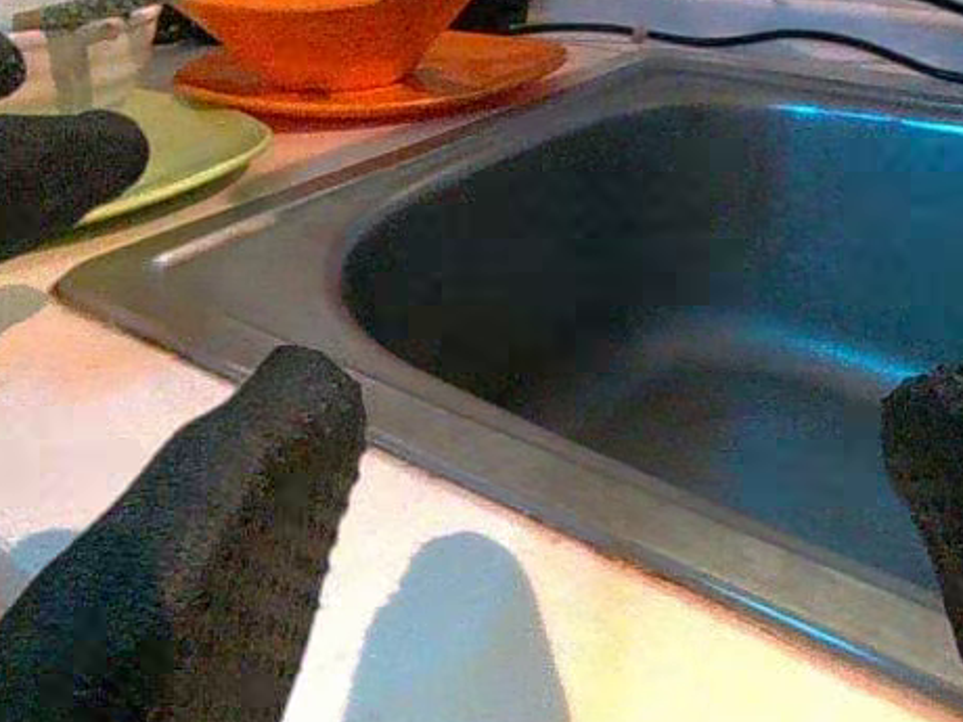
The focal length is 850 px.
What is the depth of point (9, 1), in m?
0.38
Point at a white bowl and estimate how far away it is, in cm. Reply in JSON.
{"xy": [84, 68], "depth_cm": 30.3}
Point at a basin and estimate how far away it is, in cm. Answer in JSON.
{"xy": [629, 306], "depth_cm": 50.3}
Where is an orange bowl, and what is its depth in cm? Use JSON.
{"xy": [312, 24], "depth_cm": 41.9}
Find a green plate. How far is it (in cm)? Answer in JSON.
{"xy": [195, 145], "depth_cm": 35.0}
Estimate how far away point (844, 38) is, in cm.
52.4
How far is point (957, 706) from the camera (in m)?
0.13
